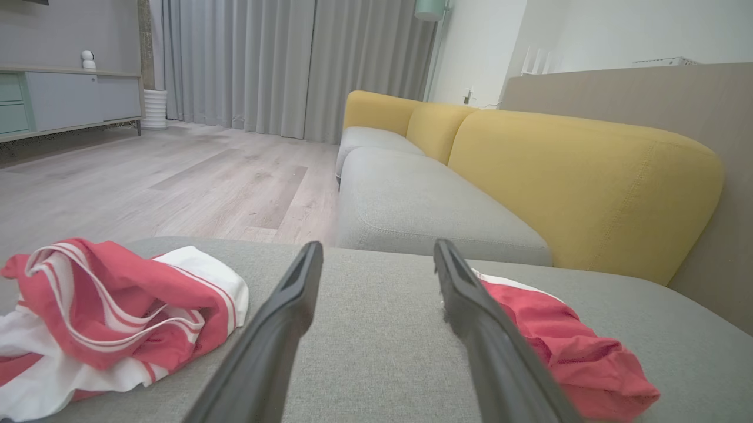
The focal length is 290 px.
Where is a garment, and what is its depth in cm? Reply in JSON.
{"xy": [121, 315], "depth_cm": 20.7}
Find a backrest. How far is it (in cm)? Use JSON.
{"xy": [610, 185], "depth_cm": 68.9}
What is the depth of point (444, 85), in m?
2.90
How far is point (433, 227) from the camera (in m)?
0.72
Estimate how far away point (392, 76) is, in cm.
356.5
